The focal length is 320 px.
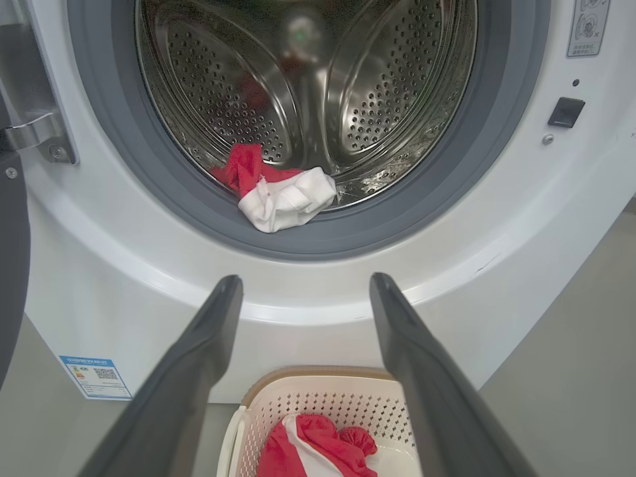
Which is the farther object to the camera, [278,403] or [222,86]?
[222,86]

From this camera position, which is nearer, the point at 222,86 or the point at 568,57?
the point at 568,57

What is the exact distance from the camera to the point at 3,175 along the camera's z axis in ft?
0.656

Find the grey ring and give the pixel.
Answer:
(287, 246)

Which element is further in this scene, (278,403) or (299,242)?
(278,403)

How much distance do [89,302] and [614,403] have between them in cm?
87.2

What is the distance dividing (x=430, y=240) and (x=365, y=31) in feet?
1.235

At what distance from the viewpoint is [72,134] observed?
0.806 feet

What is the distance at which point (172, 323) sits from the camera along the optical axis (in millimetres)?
351

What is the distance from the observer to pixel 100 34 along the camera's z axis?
0.691 feet

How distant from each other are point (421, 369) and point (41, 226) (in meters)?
0.338

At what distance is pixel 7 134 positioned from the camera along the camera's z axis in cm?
20.1

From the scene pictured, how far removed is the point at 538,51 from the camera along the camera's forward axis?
0.769 ft

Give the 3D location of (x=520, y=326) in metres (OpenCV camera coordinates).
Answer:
(0.248, 0.109, 0.392)

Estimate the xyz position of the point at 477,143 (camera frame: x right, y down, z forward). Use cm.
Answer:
(13.2, -7.8, 27.2)

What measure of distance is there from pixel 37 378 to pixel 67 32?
54.3cm

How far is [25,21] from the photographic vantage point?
198 mm

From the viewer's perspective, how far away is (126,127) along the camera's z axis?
0.811 feet
